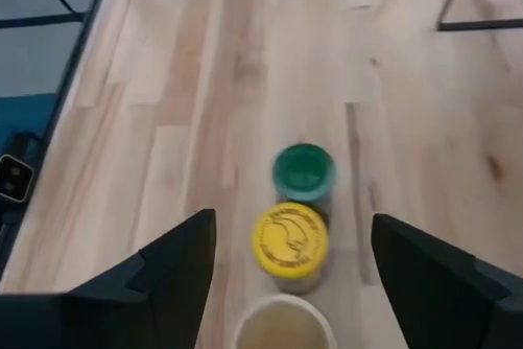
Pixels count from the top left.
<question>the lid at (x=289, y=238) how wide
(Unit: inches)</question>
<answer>2 inches</answer>
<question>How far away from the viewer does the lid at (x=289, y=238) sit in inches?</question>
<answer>8 inches</answer>
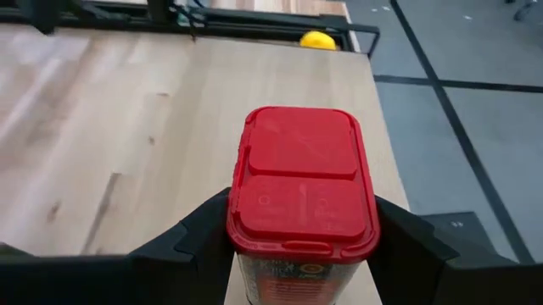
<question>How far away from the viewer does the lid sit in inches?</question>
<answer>3 inches</answer>
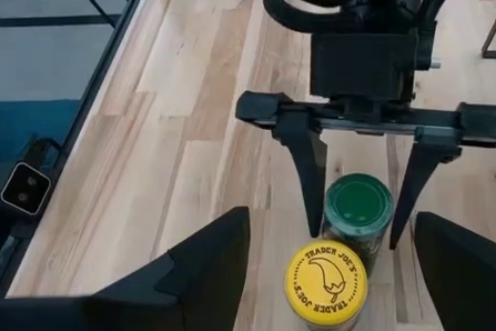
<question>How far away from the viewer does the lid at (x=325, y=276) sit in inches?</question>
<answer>8 inches</answer>
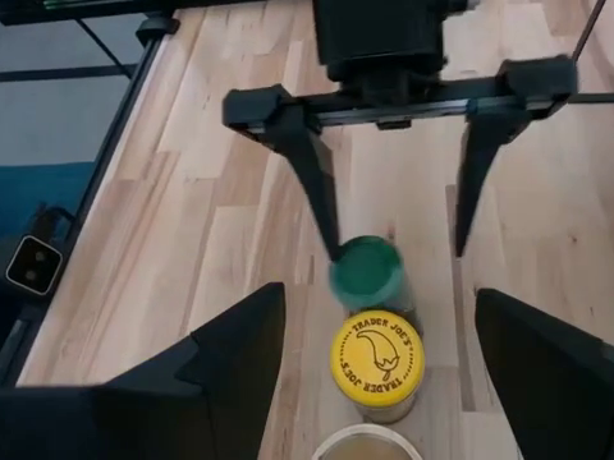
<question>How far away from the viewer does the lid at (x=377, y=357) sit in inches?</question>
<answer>8 inches</answer>
